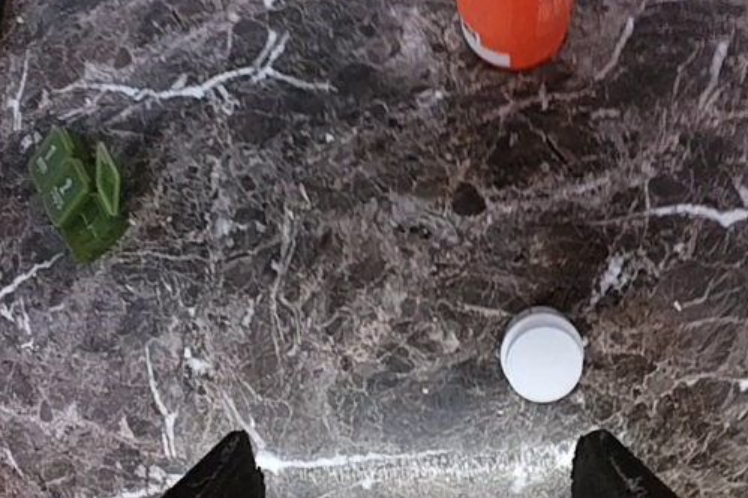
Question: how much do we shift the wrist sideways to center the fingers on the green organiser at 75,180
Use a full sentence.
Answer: With respect to the gripper tips, the lateral displacement of the green organiser at 75,180 is 20.8 centimetres left.

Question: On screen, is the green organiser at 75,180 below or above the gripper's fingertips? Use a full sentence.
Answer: In the shot, the green organiser at 75,180 is above the gripper's fingertips.

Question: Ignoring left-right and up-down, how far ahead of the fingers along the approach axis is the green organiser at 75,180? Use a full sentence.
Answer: Counting only the direction the gripper points, the green organiser at 75,180 is ahead of the jaw tips by 18.2 centimetres.

